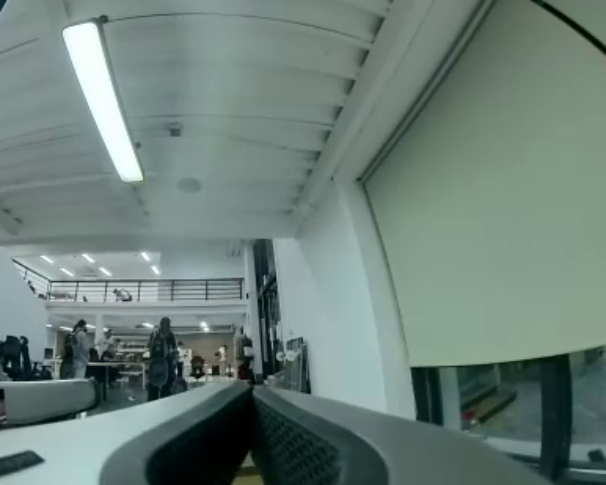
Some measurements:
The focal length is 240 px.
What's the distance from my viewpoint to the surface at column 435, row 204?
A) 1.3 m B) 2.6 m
A) 1.3 m
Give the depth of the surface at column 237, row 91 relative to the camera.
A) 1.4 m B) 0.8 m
A) 1.4 m
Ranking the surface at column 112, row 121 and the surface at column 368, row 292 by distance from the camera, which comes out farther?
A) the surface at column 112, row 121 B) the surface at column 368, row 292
B) the surface at column 368, row 292
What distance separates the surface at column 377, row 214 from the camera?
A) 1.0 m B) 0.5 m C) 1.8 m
C) 1.8 m
